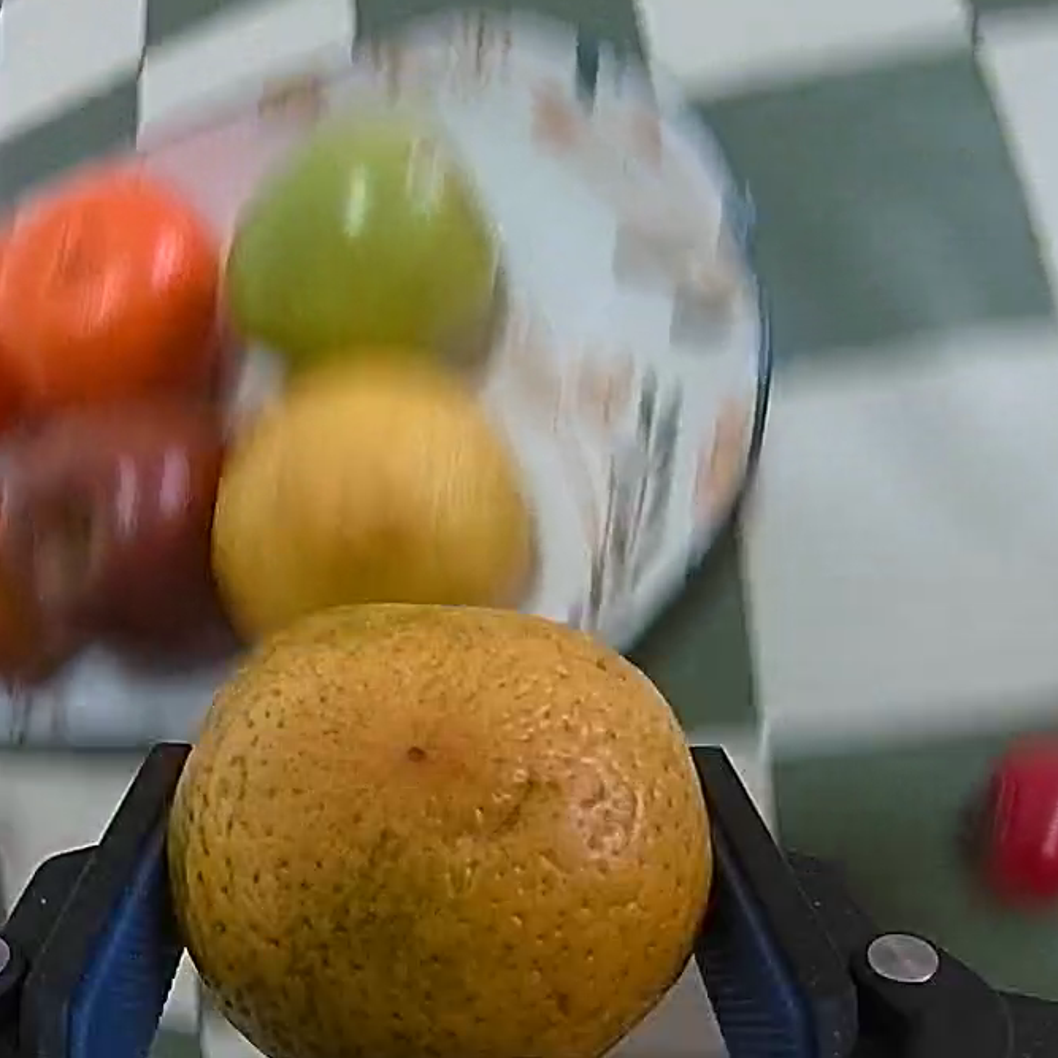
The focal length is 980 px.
Q: If the green apple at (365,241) must leave the photo by the nearest side, which way does it travel, right or left?
(A) left
(B) right
A: A
Q: Which way must the camera pan, left or right, for the green apple to arrive at the middle of the frame?
(A) right
(B) left
A: B
